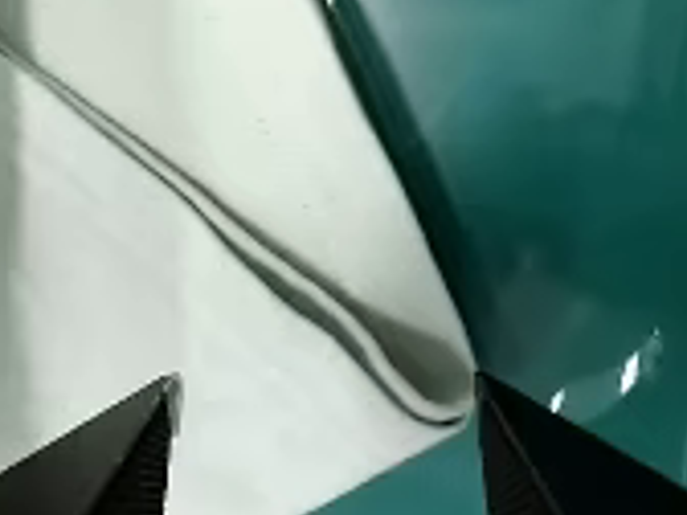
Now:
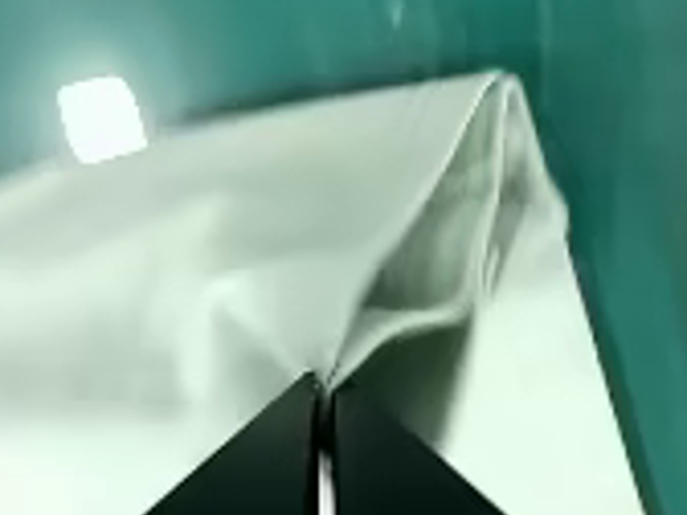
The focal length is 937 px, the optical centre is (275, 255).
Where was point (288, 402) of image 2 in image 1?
on the gripper
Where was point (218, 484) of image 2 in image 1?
on the gripper
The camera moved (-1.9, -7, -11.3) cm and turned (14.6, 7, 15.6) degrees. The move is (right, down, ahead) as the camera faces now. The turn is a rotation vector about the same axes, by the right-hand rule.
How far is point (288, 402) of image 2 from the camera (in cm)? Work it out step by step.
In image 1: it moves with the camera, so can't triangulate
Depth by eye ~ 15.1 cm
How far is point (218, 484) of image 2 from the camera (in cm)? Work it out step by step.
In image 1: it moves with the camera, so can't triangulate
Depth by eye ~ 11.9 cm
